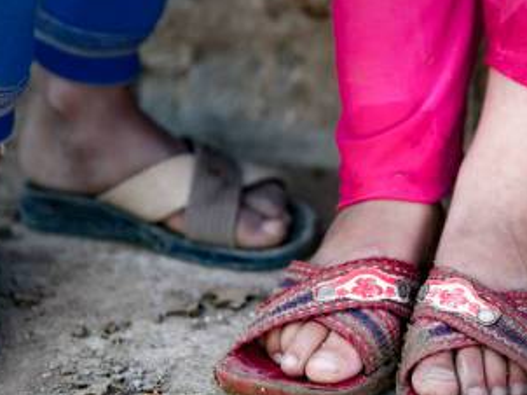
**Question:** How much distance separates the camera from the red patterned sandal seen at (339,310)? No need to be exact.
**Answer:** 42 inches.

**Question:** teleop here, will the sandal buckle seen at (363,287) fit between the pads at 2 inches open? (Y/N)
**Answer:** Y.

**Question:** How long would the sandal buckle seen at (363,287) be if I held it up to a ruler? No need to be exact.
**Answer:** 2 inches.

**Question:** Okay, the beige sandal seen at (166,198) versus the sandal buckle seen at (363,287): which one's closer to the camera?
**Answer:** The sandal buckle.

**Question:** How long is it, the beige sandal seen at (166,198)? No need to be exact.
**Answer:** 8 inches.

